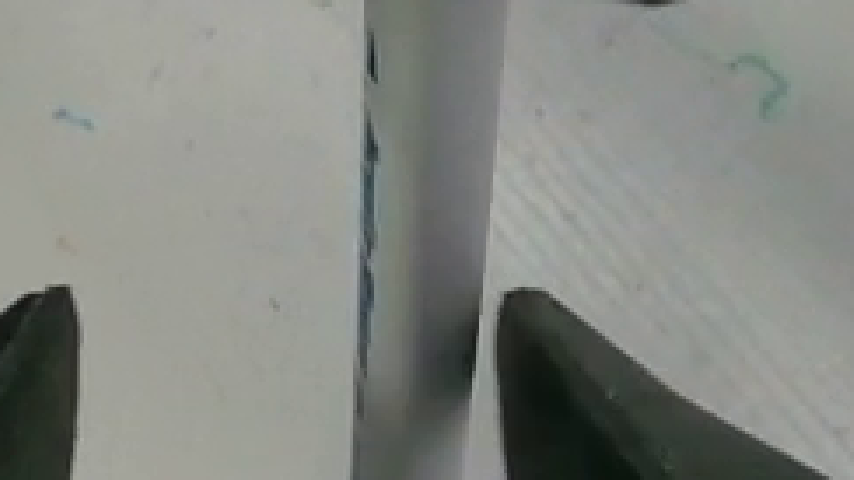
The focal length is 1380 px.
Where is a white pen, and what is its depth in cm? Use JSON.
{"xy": [435, 12], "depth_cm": 11.2}
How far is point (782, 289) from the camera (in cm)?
30.1
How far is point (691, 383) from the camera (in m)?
0.309
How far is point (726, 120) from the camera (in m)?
0.310
